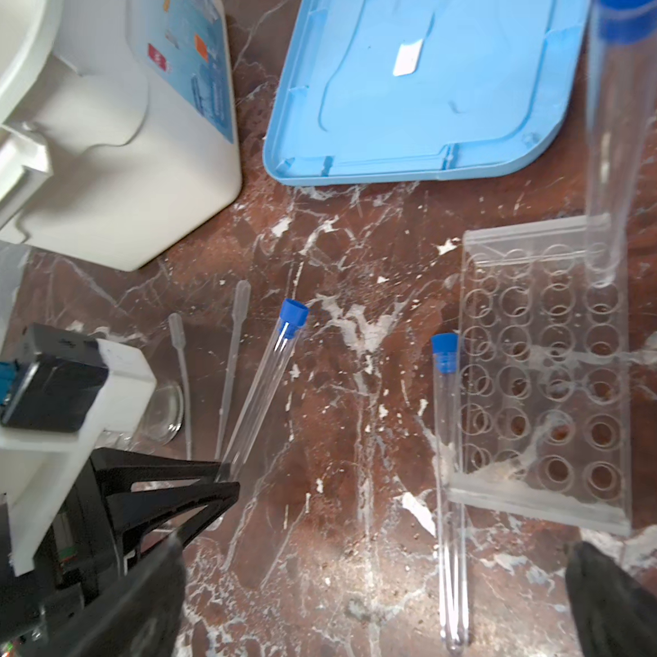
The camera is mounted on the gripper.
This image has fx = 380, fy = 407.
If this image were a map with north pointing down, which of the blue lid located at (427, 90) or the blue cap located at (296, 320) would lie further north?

The blue cap

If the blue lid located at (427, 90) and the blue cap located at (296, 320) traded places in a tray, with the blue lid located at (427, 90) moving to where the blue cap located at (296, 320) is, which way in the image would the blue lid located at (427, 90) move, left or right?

Left

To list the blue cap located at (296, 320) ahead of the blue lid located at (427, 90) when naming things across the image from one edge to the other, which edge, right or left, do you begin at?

Left

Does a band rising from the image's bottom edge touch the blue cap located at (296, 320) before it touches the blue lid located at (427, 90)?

Yes

